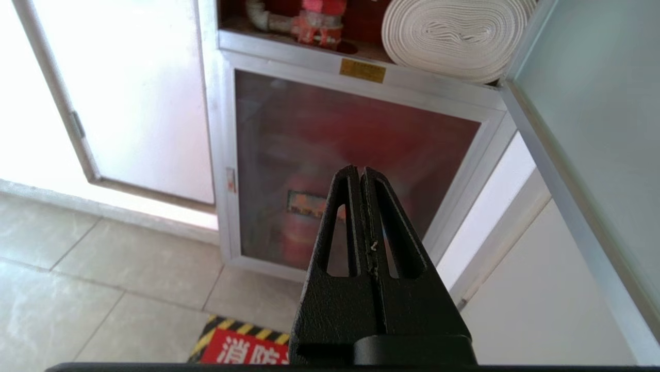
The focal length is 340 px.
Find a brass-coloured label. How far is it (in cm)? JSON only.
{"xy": [361, 70], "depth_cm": 69.2}
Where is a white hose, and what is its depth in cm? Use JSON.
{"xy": [452, 37], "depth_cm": 66.1}
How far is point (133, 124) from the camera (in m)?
1.17
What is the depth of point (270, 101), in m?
0.78
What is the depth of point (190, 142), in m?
1.17
